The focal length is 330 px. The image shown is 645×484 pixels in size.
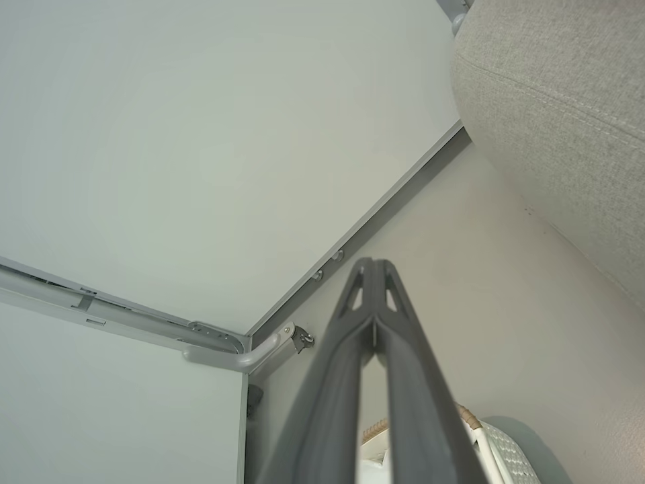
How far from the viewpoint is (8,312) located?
0.727 meters

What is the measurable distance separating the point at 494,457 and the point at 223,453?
0.698m

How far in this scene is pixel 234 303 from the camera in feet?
3.346

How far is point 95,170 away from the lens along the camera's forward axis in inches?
28.77

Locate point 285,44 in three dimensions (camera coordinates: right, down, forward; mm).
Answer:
(-64, -356, 629)

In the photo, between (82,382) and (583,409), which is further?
(82,382)

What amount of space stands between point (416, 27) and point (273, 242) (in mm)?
573

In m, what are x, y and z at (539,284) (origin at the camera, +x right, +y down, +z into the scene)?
(0.351, 0.067, 0.496)

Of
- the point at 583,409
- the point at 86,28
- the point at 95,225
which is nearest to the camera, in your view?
the point at 583,409

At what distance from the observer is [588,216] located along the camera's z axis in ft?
0.754

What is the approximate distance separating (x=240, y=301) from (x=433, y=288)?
59.4 centimetres

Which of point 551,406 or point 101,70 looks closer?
point 551,406

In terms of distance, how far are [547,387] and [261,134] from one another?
0.686m

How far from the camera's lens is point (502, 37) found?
287mm

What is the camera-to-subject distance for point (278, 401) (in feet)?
3.080

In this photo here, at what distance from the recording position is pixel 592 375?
37.9 centimetres

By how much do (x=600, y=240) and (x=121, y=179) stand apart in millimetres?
830

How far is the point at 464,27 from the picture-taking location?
1.199ft

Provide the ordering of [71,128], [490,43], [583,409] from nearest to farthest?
[490,43]
[583,409]
[71,128]

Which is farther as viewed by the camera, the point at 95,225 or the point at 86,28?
the point at 95,225

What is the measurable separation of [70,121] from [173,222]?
26.6 cm

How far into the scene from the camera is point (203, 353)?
3.056ft

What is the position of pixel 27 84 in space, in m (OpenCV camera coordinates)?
(-0.502, -0.268, 0.616)
